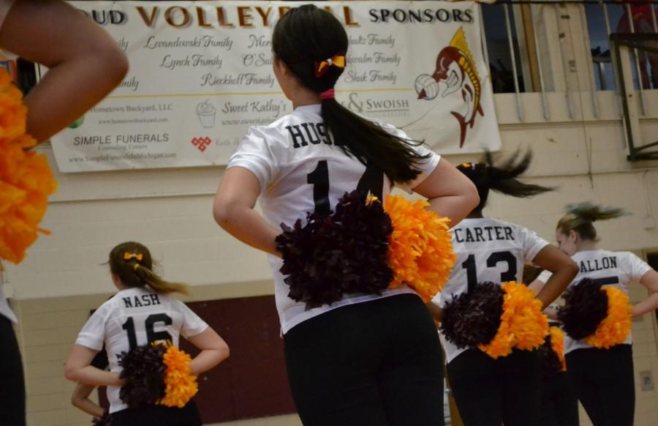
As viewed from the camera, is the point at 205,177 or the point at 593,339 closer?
the point at 593,339

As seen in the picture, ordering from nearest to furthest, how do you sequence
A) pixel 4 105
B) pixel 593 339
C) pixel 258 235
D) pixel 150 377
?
pixel 4 105, pixel 258 235, pixel 150 377, pixel 593 339

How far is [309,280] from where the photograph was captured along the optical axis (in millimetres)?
4154

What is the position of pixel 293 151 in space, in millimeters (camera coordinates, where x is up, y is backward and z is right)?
(159, -4403, -92)

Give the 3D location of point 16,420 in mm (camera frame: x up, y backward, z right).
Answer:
(-308, -2515, -464)

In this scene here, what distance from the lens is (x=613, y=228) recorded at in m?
19.6

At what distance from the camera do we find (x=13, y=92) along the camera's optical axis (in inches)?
104

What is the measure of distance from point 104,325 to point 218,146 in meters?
7.64

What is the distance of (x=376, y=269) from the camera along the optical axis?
421 cm

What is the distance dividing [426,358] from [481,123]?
14520mm

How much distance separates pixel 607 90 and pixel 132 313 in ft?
38.3

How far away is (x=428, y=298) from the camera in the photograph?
4.51 m

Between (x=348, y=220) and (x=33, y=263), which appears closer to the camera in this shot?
(x=348, y=220)

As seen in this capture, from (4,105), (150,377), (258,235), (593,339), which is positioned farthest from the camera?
(593,339)

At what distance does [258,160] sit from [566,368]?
24.3 feet

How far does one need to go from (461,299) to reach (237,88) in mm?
9090

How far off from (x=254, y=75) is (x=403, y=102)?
179 centimetres

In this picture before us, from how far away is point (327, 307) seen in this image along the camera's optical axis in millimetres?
4187

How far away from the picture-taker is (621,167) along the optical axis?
1972cm

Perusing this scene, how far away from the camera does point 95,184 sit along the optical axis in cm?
1616

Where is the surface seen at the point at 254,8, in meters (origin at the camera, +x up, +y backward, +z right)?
(2.10, -17.42, -0.76)

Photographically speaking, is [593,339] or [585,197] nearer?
[593,339]

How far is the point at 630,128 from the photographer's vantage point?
19.6 m
